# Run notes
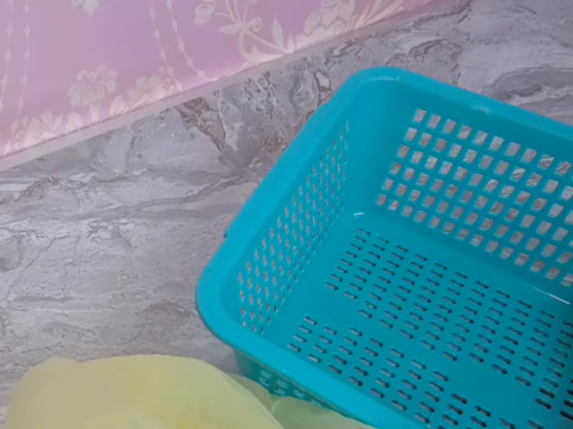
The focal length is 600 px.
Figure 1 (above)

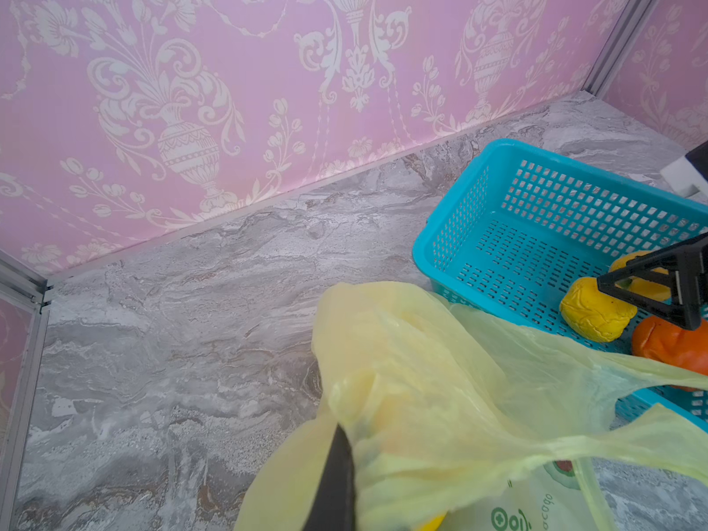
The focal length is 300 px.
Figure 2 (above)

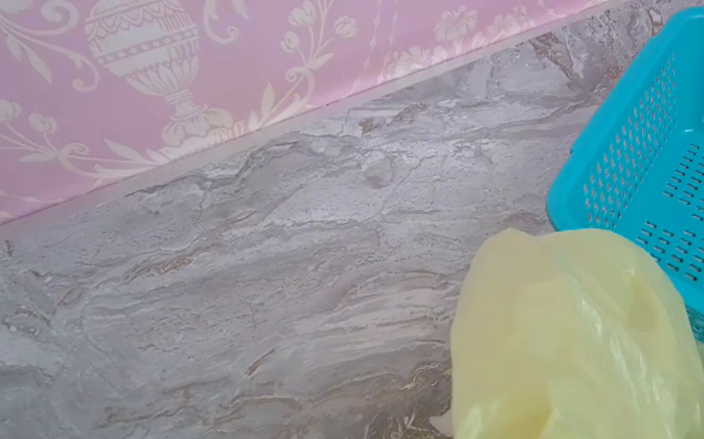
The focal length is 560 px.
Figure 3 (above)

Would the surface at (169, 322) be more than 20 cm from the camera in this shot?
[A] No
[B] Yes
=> [B]
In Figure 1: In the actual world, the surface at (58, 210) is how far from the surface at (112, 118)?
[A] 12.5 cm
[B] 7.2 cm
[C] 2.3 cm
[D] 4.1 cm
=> [A]
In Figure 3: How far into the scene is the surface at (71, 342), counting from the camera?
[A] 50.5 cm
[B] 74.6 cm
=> [A]
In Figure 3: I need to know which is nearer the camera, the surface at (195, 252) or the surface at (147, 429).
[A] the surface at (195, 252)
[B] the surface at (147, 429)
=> [B]
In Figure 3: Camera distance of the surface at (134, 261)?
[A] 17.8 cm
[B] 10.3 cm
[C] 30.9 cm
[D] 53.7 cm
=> [D]
